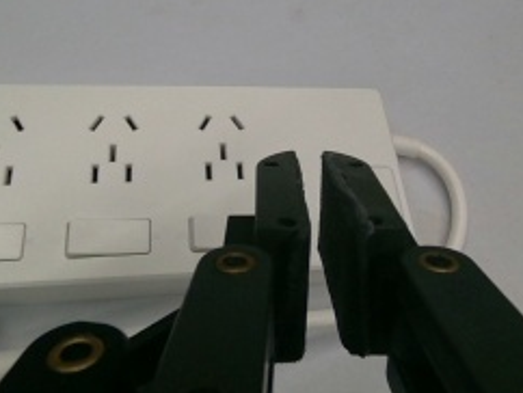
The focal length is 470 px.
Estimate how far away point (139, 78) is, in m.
0.234
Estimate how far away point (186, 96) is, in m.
0.205
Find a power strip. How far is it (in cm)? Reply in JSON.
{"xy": [33, 193], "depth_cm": 17.6}
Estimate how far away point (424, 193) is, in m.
0.229
